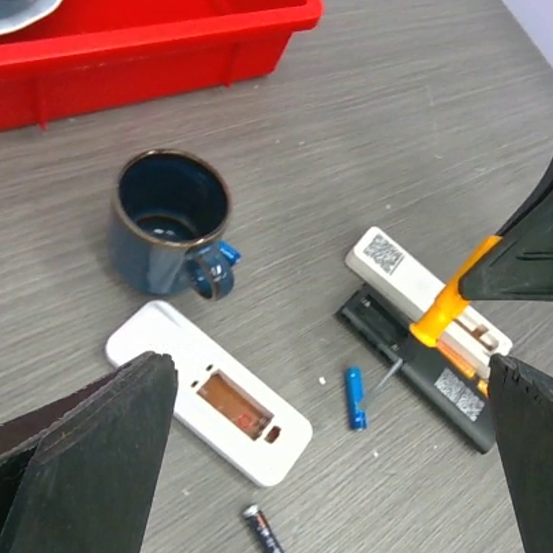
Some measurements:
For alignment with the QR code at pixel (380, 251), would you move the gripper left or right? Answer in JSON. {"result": "right"}
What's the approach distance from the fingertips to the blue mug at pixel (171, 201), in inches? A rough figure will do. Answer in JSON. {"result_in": 7}
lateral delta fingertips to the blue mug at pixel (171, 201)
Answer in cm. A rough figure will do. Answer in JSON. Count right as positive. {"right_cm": -10}
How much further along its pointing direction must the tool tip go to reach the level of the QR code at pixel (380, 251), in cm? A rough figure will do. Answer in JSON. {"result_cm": 21}
